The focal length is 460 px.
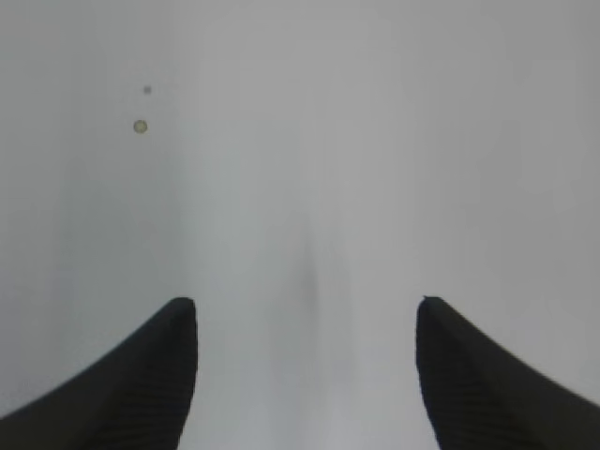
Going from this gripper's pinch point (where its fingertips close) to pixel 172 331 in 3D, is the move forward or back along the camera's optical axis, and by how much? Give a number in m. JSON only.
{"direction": "back", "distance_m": 0.021}

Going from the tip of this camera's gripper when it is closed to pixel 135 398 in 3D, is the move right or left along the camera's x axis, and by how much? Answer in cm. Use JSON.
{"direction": "left", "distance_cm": 3.1}

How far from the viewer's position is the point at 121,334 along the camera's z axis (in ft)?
0.642

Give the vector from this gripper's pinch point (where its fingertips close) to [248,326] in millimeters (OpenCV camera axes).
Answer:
(-25, 20, 84)

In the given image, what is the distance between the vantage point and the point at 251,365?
201 mm

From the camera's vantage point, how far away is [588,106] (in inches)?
9.95

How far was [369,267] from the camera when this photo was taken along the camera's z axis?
217 millimetres

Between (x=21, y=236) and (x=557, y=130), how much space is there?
0.265 m

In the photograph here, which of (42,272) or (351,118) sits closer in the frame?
(42,272)

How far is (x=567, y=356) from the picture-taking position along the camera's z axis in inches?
8.78

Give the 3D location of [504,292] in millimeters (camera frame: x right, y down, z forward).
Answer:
(99, 40, 225)

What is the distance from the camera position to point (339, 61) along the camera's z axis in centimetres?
23.6

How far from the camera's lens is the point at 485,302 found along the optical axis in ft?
0.730

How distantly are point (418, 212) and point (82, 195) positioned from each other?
0.156m

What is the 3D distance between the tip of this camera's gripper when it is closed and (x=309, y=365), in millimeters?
92

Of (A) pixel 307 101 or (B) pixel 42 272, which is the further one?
(A) pixel 307 101

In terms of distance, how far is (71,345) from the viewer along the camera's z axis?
19.2 centimetres

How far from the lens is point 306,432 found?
199mm

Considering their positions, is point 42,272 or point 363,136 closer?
point 42,272

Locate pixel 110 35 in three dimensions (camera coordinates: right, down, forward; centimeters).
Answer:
(-9.0, -8.3, 22.1)

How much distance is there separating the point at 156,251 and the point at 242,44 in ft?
0.360

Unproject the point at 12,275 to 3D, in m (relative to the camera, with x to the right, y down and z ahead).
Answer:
(-0.120, 0.027, 0.194)

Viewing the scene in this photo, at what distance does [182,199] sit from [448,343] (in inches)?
5.74

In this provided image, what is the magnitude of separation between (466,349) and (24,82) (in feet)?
0.703

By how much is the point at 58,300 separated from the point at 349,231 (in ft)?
0.426
